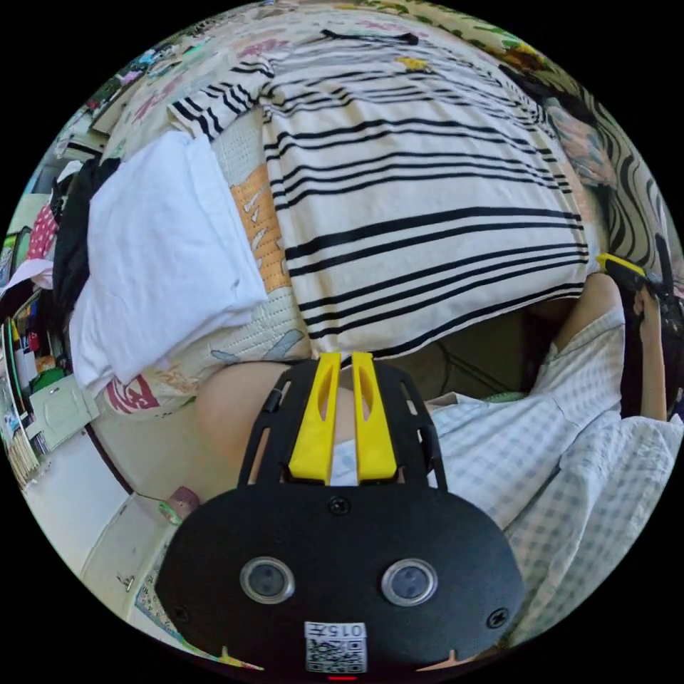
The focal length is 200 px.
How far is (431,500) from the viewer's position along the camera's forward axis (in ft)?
0.147

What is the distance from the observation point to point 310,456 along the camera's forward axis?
0.212 ft

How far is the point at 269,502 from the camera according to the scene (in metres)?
0.045

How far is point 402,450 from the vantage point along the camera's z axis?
0.216ft

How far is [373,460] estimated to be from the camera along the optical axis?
0.207 feet

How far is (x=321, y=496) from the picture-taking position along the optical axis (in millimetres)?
48

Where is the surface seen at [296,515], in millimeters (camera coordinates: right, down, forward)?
(-13, 45, 43)

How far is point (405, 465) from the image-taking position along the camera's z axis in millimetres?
61

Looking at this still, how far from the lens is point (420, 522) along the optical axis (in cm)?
4.0

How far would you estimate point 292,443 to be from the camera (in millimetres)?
69
